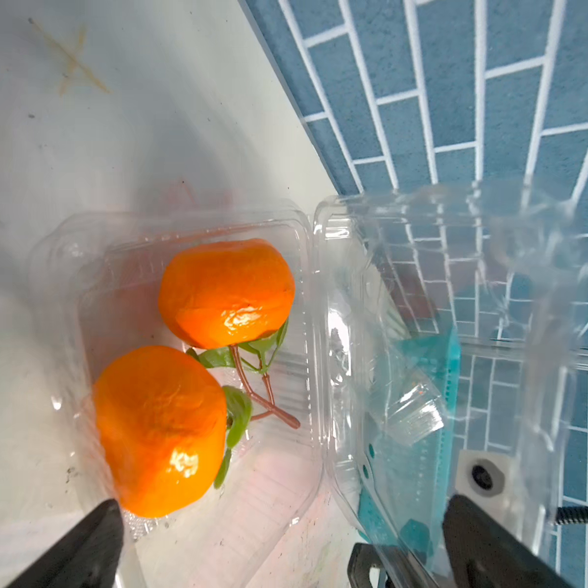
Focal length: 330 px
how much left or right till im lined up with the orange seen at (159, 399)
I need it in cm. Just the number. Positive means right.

-4.5

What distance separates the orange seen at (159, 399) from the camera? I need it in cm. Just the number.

11.8

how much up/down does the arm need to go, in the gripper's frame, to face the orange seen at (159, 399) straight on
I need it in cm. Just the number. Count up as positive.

1.0

